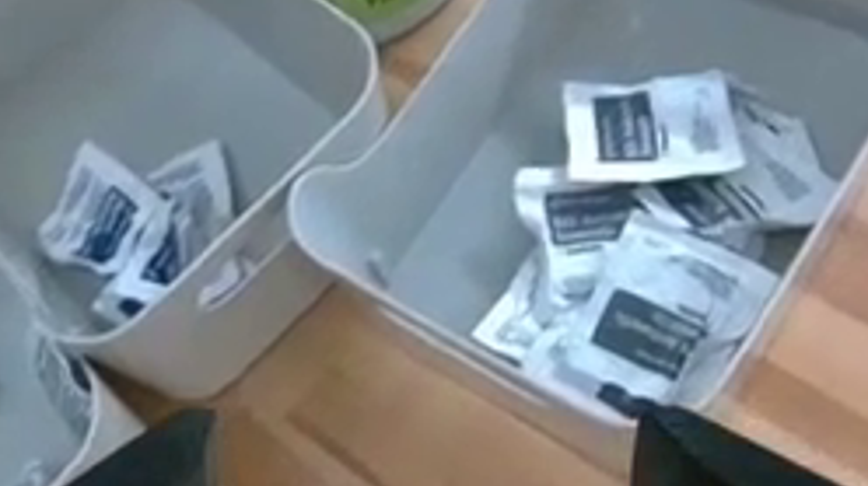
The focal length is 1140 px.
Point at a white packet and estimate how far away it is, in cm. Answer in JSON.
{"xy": [645, 131], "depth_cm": 38.6}
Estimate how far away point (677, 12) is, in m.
0.421
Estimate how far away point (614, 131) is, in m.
0.388
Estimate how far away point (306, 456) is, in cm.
39.1
